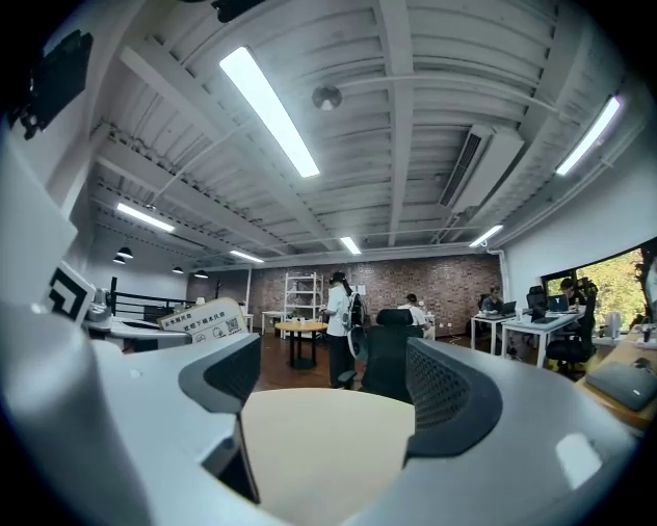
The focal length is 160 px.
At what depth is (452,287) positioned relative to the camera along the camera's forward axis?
3564mm

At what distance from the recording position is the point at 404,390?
0.990m

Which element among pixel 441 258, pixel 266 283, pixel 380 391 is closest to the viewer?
pixel 380 391

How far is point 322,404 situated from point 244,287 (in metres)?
5.773

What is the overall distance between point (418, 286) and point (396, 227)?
6.437 feet

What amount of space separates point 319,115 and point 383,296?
408.5 cm

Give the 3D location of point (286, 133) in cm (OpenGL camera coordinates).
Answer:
(-30.8, 93.1, -92.6)

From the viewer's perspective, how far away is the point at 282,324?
102.70 inches

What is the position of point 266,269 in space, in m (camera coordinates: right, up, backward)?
(-2.253, -0.247, -5.529)

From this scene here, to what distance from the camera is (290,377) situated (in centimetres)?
192.4

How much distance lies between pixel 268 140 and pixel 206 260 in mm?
5536

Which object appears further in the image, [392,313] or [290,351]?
[290,351]

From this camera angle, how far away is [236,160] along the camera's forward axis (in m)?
1.407

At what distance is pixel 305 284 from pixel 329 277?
2.554 feet

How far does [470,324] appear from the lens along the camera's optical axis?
10.131 feet

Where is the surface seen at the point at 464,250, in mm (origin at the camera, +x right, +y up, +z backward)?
(3772, 360, -3548)

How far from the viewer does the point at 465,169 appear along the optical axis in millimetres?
1305

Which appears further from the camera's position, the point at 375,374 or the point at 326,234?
the point at 326,234

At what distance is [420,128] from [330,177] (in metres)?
1.311

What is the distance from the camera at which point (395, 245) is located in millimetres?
4219

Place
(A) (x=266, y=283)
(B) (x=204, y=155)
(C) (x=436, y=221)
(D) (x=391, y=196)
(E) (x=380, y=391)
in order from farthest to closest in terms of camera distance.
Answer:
1. (A) (x=266, y=283)
2. (C) (x=436, y=221)
3. (D) (x=391, y=196)
4. (B) (x=204, y=155)
5. (E) (x=380, y=391)

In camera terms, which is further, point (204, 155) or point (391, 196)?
point (391, 196)

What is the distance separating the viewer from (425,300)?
3743mm
